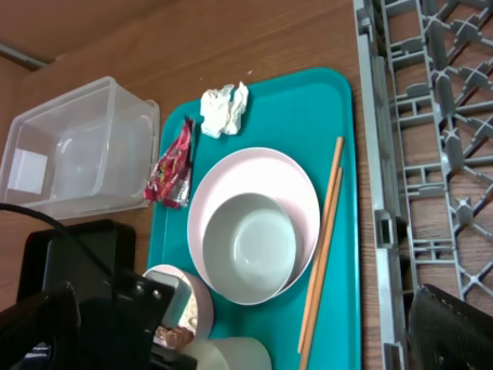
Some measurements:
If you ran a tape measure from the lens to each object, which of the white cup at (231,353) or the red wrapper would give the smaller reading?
the white cup
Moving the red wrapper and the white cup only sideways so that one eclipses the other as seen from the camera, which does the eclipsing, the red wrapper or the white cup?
the white cup
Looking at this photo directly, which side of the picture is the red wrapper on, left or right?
left
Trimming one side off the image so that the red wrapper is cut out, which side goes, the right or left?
left
